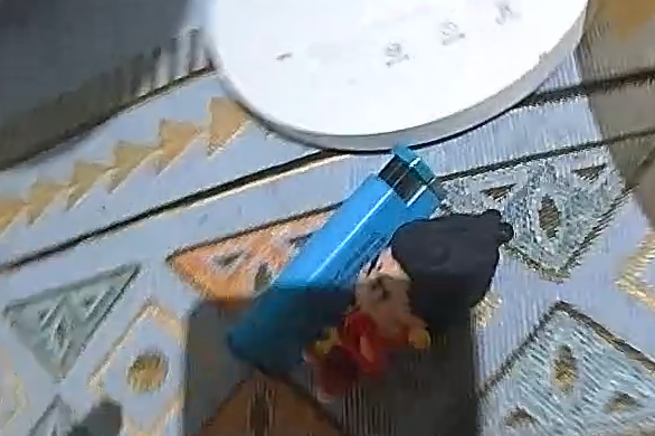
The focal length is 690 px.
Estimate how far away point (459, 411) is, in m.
0.20
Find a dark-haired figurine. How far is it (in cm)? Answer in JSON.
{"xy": [433, 273], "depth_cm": 18.3}
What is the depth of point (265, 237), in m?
0.25
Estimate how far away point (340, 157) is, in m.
0.24
